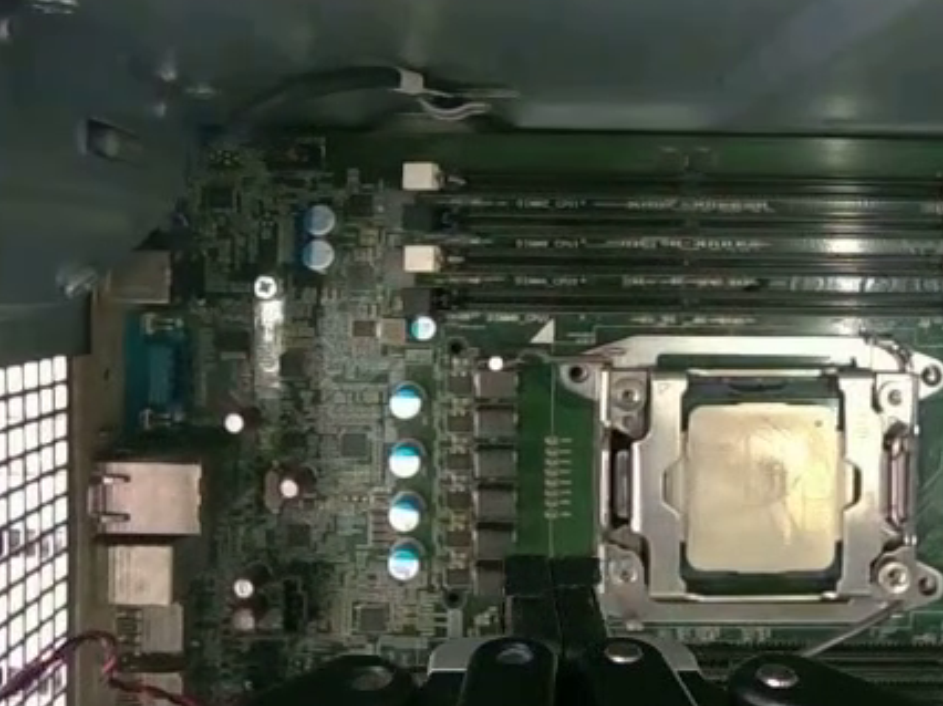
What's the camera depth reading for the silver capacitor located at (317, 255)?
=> About 22.3 centimetres.
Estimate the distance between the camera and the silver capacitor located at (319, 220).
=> About 22.3 centimetres.
